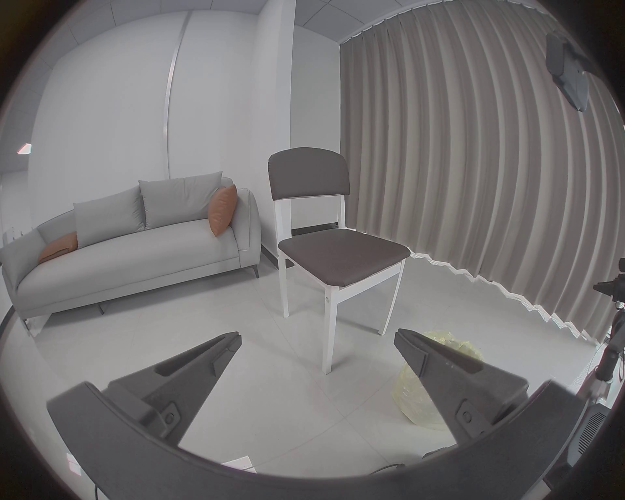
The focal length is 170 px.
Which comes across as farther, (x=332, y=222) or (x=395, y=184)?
(x=332, y=222)

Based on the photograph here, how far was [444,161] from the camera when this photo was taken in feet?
3.568

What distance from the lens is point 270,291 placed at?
3.378ft

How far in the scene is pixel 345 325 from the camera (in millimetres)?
771

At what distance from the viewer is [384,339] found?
675 millimetres

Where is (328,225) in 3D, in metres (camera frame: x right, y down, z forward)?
(0.198, -0.304, 2.102)

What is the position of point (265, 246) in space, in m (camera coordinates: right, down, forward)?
(-0.422, -0.034, 1.482)

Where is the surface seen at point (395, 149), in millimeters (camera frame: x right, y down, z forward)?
(823, -986, 1419)

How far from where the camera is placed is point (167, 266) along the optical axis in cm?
81.9

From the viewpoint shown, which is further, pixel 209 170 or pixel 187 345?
pixel 209 170

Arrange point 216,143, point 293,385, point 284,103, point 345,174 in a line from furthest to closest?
point 216,143 > point 284,103 > point 345,174 > point 293,385

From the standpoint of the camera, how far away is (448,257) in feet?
4.075

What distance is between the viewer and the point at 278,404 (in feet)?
1.448

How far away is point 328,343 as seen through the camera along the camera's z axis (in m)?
0.485

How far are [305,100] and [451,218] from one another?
74.80 inches

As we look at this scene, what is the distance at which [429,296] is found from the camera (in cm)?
91.8

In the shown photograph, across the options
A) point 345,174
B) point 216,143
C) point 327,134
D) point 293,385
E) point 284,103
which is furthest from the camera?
point 327,134

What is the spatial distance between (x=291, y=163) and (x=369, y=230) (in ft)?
4.849

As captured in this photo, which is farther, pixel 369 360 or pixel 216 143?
pixel 216 143

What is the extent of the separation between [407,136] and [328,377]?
73.21 inches

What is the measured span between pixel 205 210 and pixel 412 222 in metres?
1.859

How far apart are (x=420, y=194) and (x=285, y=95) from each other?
4.462 feet

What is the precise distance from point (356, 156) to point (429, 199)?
3.292 feet
